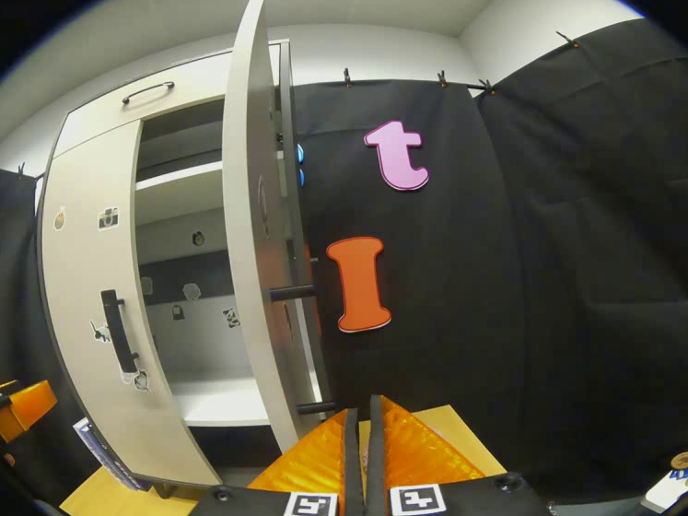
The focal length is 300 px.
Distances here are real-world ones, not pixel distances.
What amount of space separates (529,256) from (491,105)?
499 millimetres

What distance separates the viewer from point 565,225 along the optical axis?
52.7cm

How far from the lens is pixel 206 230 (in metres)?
0.50

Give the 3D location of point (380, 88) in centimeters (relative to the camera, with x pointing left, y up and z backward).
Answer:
(-9.1, 51.8, -66.7)

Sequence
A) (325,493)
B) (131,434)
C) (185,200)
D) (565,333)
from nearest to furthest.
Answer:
(325,493), (131,434), (185,200), (565,333)

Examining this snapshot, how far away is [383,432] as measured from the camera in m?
0.09

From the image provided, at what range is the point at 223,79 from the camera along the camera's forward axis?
287 mm

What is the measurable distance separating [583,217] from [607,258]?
0.371ft

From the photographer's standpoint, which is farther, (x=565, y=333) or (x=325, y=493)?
(x=565, y=333)

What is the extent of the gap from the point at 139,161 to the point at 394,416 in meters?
0.58

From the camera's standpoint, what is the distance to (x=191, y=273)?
49.4cm

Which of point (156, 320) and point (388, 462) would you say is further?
point (156, 320)

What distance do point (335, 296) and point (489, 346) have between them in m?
0.42

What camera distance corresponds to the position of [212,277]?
500mm

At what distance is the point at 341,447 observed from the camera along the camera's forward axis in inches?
3.31

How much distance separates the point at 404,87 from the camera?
677 millimetres

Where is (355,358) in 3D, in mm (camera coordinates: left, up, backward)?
(-25, -246, -601)

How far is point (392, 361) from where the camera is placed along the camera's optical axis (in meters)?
0.61

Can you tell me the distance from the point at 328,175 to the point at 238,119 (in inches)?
21.41

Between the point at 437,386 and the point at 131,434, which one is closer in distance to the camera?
the point at 131,434

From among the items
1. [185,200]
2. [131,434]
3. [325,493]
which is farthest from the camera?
[185,200]

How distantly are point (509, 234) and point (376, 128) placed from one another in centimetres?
44.8

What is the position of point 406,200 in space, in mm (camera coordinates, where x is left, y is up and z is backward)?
(-140, 150, -647)
